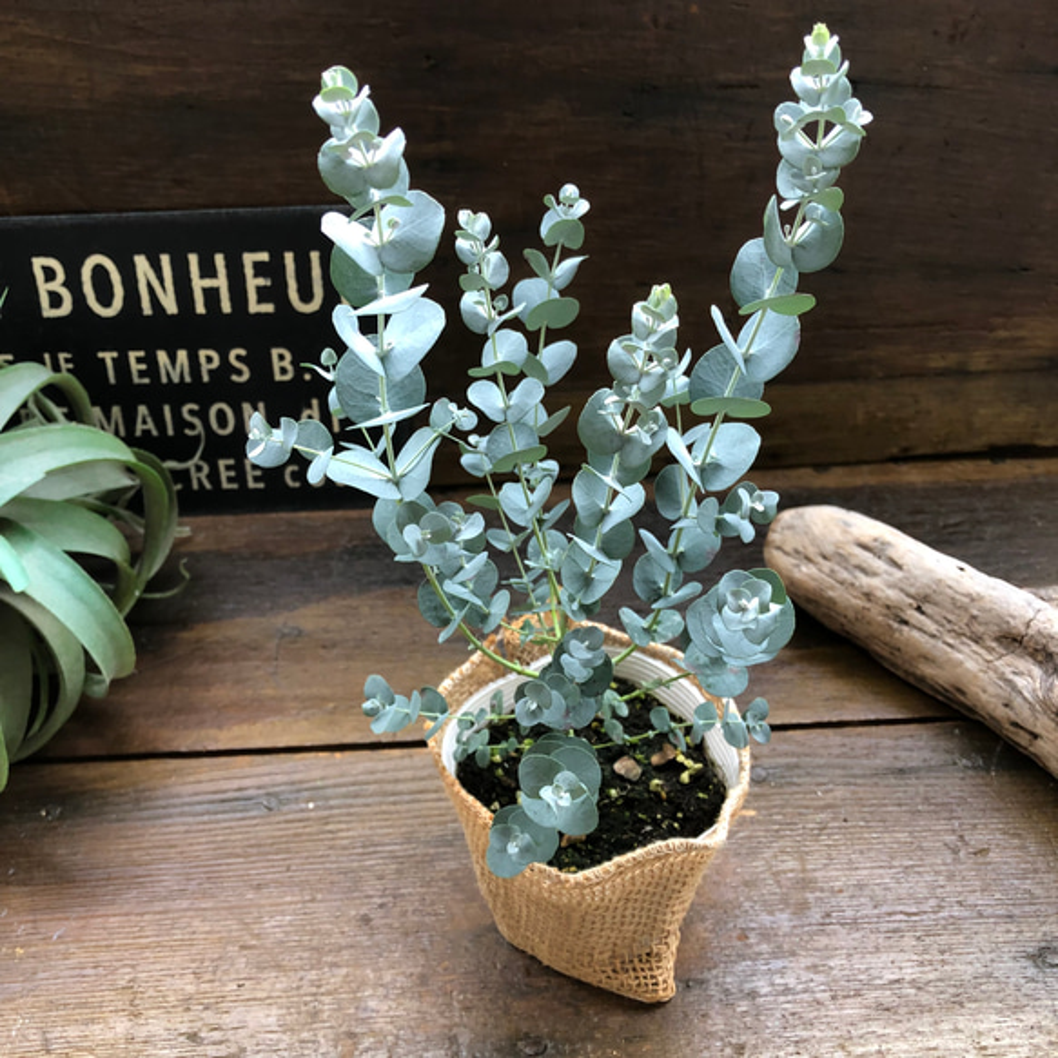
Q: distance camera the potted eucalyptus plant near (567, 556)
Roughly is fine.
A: 20 in
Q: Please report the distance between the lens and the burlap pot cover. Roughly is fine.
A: 21 in
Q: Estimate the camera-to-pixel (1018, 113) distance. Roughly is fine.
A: 30 in
